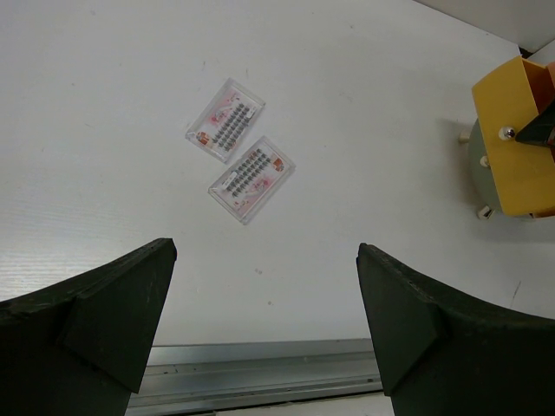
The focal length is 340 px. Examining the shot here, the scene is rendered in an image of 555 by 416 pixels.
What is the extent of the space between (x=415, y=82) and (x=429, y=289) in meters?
0.667

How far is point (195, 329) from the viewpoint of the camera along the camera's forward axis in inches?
14.86

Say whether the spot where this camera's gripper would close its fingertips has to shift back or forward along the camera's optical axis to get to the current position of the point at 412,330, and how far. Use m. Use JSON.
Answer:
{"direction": "back", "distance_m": 0.060}

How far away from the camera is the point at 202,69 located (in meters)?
0.480

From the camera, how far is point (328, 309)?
0.444 metres

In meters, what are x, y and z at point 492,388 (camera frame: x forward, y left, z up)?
(0.060, -0.038, -0.032)

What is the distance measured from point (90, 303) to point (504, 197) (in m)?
0.572

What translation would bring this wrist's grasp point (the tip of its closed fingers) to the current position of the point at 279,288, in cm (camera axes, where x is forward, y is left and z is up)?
(27.9, -0.9, -8.0)

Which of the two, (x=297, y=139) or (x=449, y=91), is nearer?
(x=297, y=139)

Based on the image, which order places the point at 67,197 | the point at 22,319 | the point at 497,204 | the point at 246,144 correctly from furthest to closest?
the point at 497,204 → the point at 246,144 → the point at 67,197 → the point at 22,319

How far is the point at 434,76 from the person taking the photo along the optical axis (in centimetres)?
68.4

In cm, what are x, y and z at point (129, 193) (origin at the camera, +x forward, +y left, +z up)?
(39.3, 17.1, 2.0)

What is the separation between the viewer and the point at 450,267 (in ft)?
1.794

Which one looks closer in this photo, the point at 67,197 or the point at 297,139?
the point at 67,197

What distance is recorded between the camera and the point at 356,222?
0.503 meters

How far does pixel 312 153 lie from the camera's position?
509mm

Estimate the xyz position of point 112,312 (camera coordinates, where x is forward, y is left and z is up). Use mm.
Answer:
(96, 47, -29)

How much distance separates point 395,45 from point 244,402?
2.203ft

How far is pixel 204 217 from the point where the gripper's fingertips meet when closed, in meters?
0.281

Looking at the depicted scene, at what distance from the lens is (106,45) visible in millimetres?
437

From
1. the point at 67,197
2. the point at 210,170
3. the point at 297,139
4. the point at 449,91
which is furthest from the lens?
the point at 449,91

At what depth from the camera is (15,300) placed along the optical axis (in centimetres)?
8.1

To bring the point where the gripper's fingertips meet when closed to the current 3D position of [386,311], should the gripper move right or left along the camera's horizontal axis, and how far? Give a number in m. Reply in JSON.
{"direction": "right", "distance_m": 0.041}

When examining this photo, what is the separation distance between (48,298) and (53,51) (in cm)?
44.9

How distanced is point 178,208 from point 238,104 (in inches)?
7.06

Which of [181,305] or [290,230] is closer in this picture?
[181,305]

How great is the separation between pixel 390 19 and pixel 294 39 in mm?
257
